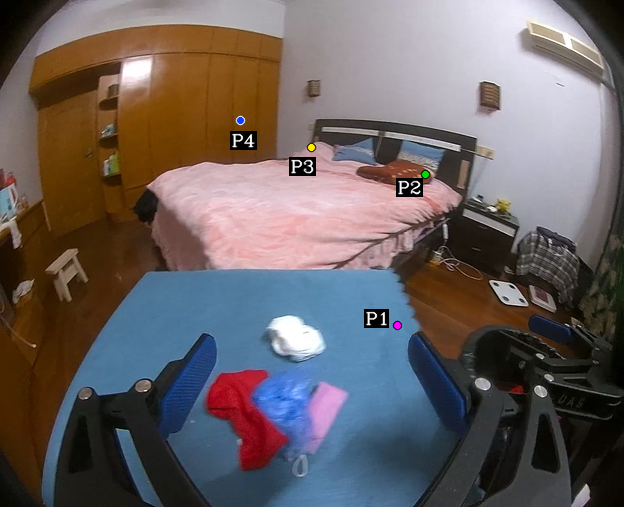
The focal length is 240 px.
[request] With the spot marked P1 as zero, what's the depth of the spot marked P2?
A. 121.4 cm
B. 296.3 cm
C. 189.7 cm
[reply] A
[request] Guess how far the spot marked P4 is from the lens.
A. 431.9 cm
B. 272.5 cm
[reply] B
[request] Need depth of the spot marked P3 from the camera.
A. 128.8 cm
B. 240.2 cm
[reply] B
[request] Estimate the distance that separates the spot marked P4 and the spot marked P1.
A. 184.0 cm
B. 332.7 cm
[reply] B
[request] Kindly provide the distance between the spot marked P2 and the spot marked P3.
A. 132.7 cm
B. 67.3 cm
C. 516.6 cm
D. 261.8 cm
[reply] A
